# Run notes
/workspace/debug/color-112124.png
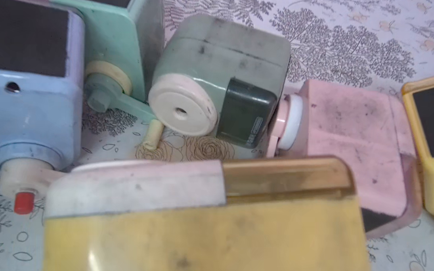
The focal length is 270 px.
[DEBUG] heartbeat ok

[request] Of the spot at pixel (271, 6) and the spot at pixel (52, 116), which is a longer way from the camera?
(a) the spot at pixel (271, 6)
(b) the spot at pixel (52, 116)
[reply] (a)
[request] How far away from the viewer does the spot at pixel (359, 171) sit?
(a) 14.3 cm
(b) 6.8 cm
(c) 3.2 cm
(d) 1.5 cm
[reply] (a)
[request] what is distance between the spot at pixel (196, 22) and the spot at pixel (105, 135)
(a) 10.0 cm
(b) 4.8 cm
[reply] (a)
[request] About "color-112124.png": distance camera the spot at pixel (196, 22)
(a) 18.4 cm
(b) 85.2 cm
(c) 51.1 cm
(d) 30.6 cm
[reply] (a)
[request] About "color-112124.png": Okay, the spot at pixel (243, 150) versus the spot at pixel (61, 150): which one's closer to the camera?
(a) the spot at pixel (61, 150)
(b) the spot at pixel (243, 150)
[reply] (a)
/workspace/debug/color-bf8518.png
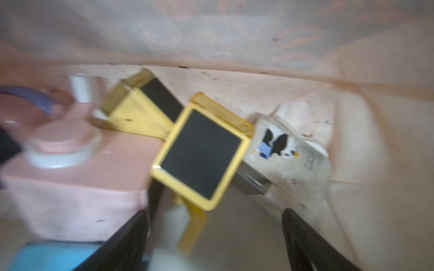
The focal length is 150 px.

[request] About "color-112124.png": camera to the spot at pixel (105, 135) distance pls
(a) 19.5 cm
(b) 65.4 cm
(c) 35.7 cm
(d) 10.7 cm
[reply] (a)
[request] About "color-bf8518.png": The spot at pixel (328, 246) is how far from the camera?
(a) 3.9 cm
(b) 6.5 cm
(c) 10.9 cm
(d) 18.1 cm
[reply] (b)
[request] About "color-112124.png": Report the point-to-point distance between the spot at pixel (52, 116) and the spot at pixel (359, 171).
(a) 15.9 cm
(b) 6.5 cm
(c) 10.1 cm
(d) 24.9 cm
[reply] (a)
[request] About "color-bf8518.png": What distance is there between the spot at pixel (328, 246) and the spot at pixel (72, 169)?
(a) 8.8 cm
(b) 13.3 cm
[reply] (b)
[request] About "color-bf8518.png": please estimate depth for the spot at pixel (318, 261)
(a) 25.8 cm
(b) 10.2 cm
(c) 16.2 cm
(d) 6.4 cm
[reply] (d)
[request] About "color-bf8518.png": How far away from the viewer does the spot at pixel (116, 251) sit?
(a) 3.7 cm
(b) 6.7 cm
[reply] (b)
